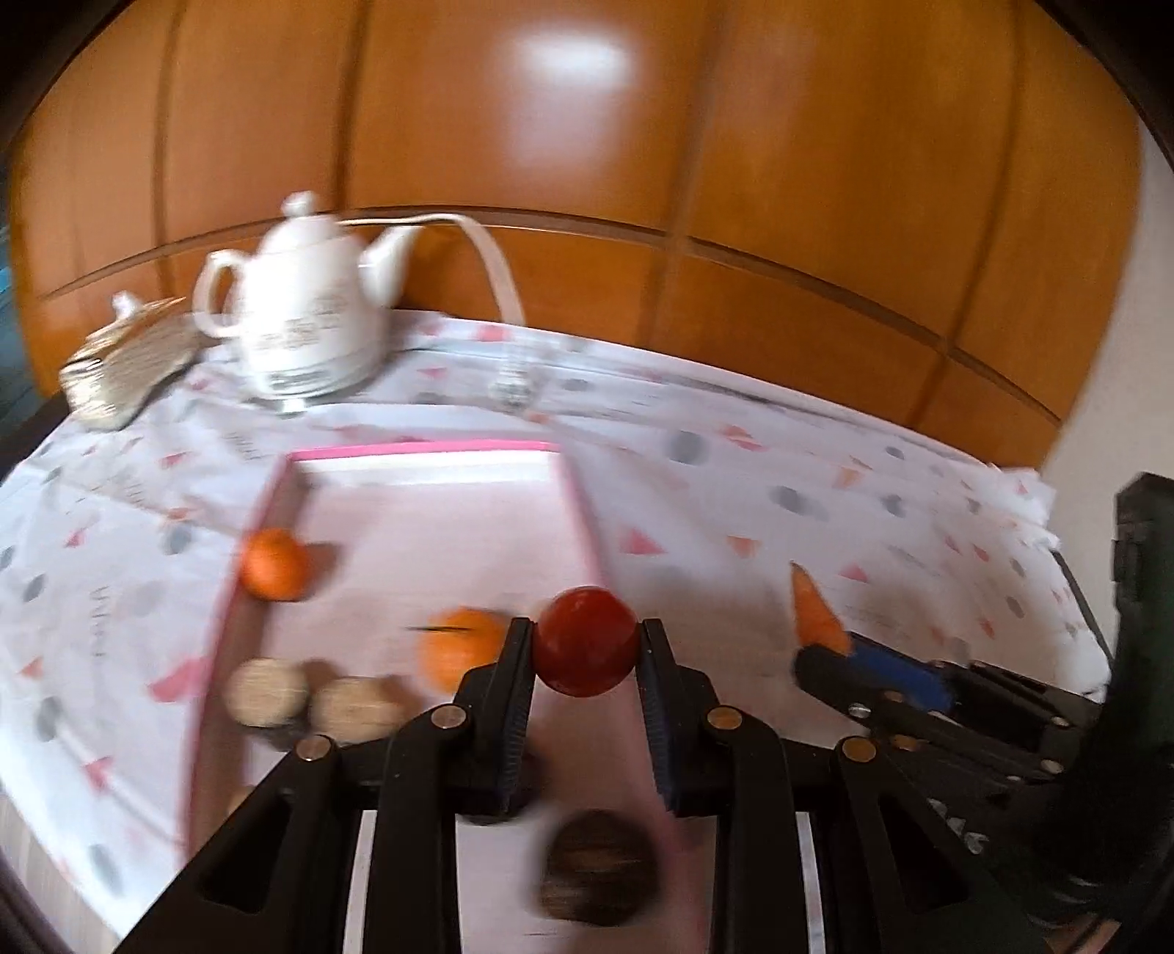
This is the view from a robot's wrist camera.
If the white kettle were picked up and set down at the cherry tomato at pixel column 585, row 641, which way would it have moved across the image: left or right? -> right
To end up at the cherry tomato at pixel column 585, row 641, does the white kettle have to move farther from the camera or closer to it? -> closer
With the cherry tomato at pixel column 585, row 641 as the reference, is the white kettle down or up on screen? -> up
